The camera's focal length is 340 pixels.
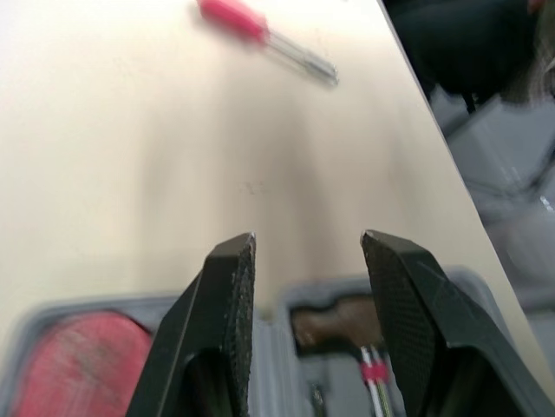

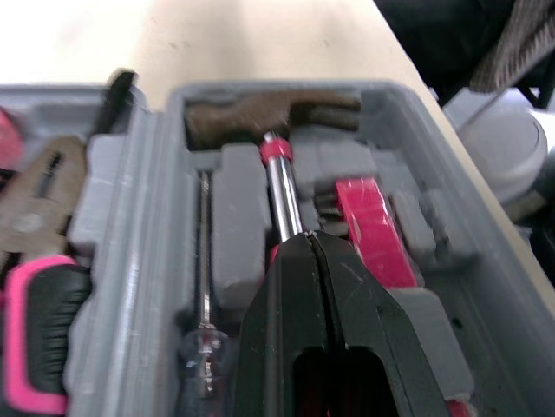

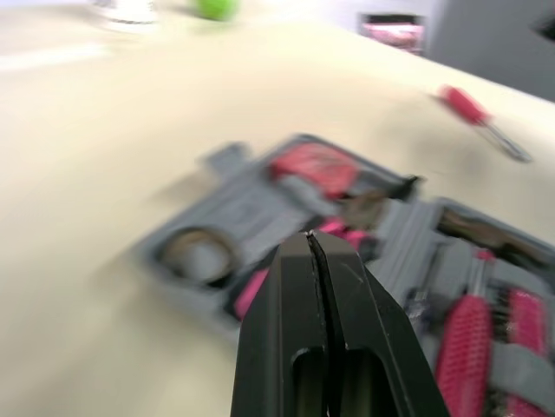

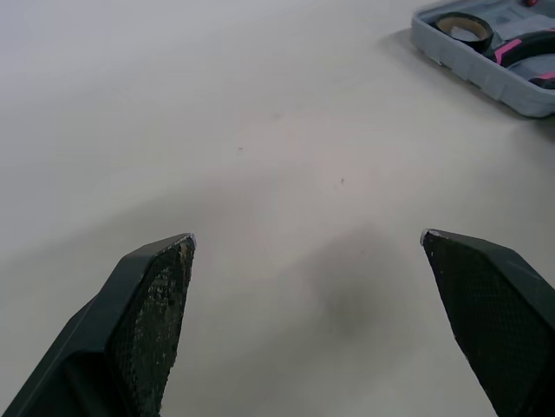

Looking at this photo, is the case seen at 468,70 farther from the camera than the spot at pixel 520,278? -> yes
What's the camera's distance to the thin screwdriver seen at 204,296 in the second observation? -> It's roughly 10.3 cm from the lens.
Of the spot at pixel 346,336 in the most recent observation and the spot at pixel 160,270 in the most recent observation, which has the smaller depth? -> Going with the spot at pixel 160,270 in the most recent observation.
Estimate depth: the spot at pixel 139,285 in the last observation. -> I'd say 6.5 cm.
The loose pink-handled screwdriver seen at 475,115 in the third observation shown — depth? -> About 43.2 cm.
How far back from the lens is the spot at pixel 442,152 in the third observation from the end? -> 14.2 cm or so.
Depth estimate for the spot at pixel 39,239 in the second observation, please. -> Maybe 10.6 cm.
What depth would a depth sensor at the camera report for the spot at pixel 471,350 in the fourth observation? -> Looks like 7.9 cm.
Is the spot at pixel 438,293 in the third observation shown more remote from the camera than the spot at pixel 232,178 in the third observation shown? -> no
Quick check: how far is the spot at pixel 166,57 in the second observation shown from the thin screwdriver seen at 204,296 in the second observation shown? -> Roughly 15.6 cm.
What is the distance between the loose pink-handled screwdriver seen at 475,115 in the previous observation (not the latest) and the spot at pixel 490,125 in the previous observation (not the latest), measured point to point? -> Approximately 2.6 cm.
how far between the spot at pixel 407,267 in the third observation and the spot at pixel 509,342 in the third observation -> roughly 6.4 cm
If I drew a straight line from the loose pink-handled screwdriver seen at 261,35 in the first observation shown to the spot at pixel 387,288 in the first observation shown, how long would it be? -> Straight line: 30.0 cm.
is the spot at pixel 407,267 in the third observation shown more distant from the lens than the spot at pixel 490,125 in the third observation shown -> no
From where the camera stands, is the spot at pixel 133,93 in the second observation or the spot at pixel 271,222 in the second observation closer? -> Going with the spot at pixel 271,222 in the second observation.
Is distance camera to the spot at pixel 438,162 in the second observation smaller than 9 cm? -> no
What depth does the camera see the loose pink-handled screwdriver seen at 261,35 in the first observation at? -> Looks like 31.4 cm.
